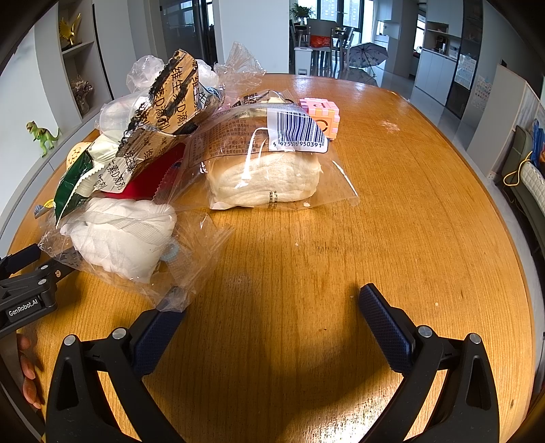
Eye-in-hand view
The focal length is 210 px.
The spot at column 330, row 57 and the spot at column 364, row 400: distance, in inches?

about 133.7 inches

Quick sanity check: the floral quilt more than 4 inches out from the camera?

no floral quilt in view

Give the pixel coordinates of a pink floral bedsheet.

not in the image

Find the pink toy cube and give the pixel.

column 322, row 114

